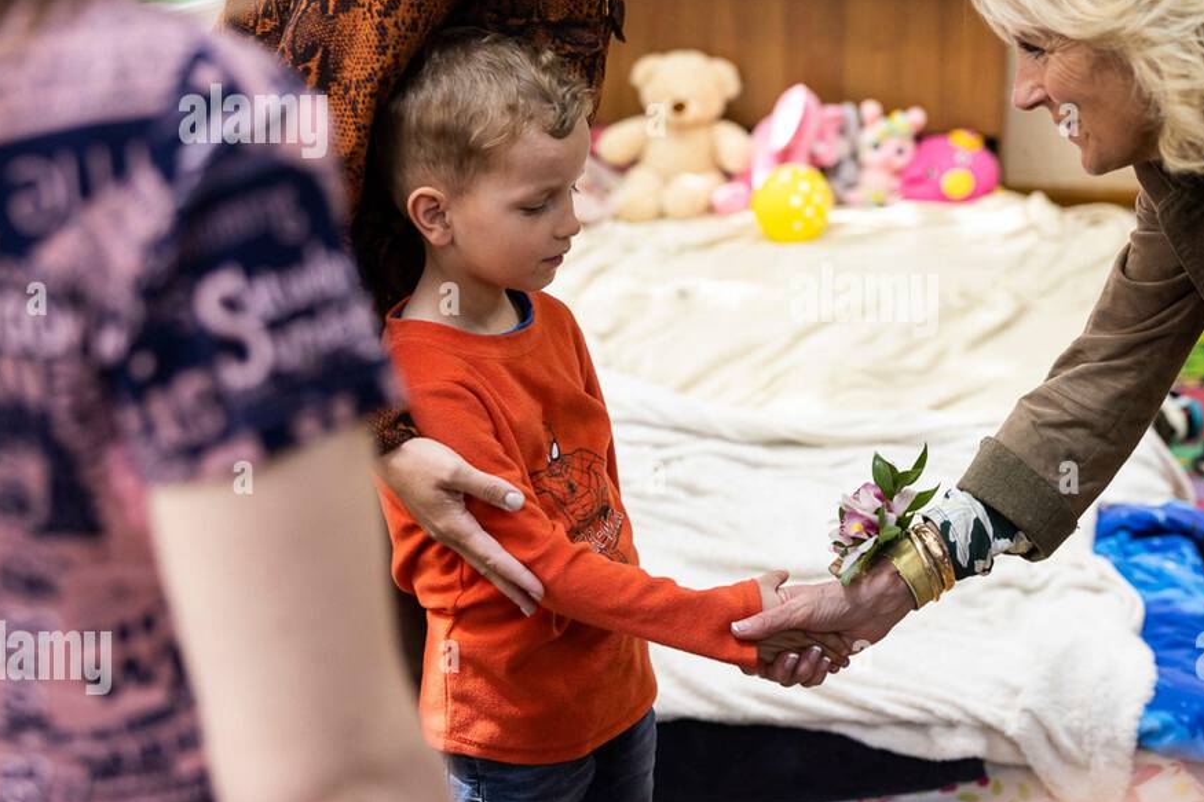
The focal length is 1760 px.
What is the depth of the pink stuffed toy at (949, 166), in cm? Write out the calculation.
Opposite edges: (901, 170), (1000, 170)
Actual size ≈ 24.5 cm
Size in the image = 1000 - 901 = 99 px
Distance = focal length × actual size / size in the image = 1760 × 24.5 / 99 = 435.6 cm
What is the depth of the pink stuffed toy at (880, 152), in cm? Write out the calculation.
Opposite edges: (874, 99), (858, 206)
Actual size ≈ 26.6 cm
Size in the image = √((874 - 858)² + (206 - 99)²) = 108 px
Distance = focal length × actual size / size in the image = 1760 × 26.6 / 108 = 433.5 cm
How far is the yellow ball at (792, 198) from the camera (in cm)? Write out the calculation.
Opposite edges: (750, 204), (834, 204)
Actual size ≈ 19.0 cm
Size in the image = 834 - 750 = 84 px
Distance = focal length × actual size / size in the image = 1760 × 19.0 / 84 = 398.1 cm
